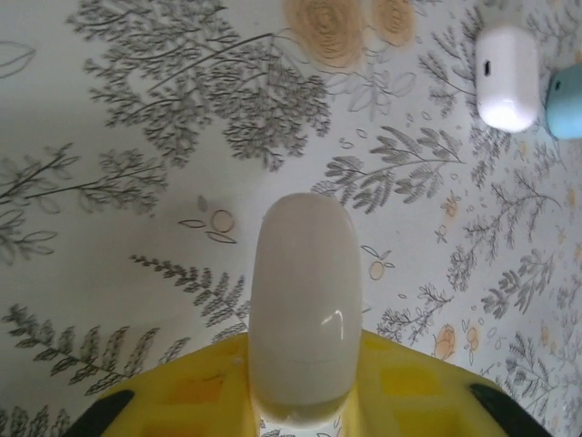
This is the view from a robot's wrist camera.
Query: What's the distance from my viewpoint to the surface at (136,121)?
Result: roughly 9.8 centimetres
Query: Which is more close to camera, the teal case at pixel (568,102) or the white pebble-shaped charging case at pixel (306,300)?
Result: the white pebble-shaped charging case
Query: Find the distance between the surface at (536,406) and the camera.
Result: roughly 24.2 centimetres
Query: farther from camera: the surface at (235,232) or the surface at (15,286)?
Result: the surface at (235,232)
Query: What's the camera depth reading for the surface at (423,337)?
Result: roughly 17.0 centimetres
